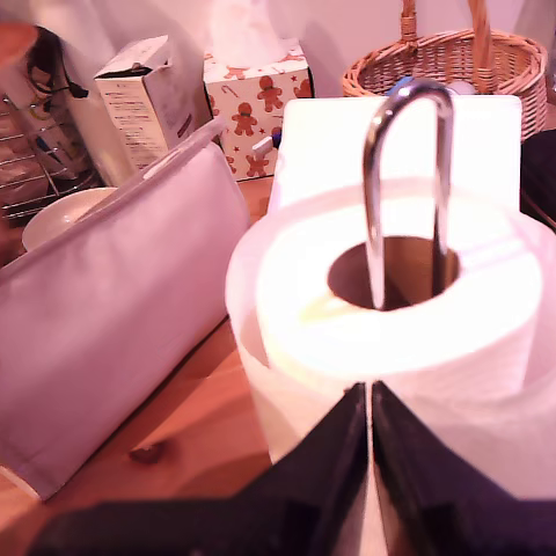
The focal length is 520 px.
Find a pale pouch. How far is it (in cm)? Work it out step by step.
Location: (101, 301)
Edges: (53, 239), (180, 361)
Size in pixels = sqrt((180 - 53)**2 + (361 - 239)**2) = 176 px
Physical size ~ 12.9 cm
Depth = focal length * physical size / size in pixels = 520 * 12.9 / 176 = 38.1 cm
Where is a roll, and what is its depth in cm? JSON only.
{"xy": [459, 337], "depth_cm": 15.0}
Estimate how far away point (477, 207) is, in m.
0.193
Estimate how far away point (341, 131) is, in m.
0.488
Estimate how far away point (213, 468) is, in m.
0.362
